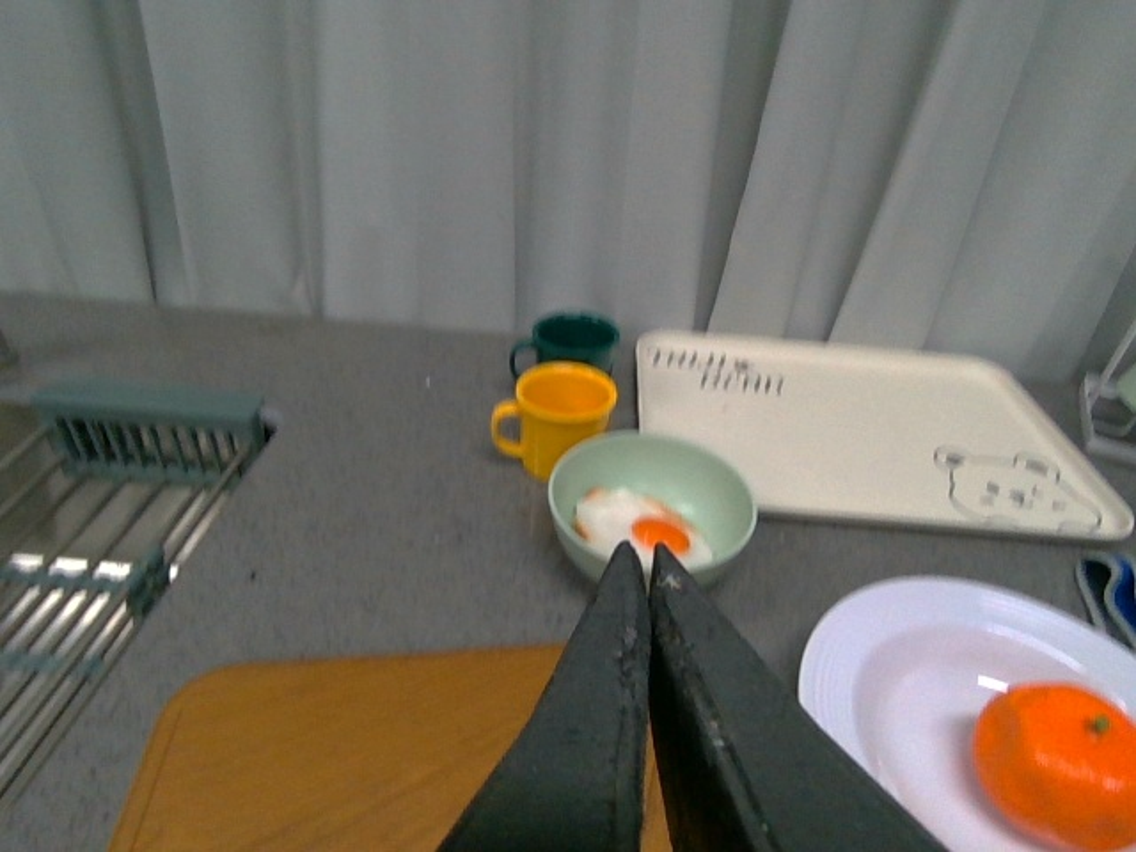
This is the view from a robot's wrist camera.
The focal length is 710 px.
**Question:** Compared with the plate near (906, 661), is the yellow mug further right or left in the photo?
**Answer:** left

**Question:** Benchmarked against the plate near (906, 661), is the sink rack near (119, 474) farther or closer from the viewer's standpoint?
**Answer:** farther

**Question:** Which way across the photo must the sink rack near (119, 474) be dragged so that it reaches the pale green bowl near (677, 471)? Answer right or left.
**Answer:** right

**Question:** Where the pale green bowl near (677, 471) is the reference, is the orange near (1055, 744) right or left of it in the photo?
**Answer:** right

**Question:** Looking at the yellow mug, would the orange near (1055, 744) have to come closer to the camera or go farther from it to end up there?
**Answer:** farther

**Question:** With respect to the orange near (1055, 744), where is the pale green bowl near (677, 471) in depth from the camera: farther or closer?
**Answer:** farther

